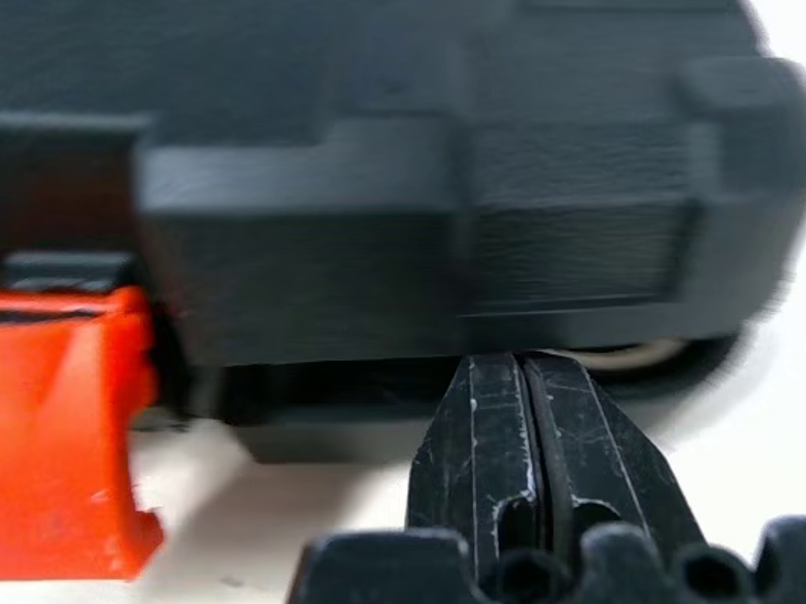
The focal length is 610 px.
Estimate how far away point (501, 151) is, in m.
0.079
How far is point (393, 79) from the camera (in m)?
0.083
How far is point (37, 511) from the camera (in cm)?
7.9
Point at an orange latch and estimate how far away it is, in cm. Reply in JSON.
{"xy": [73, 370], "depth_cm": 7.4}
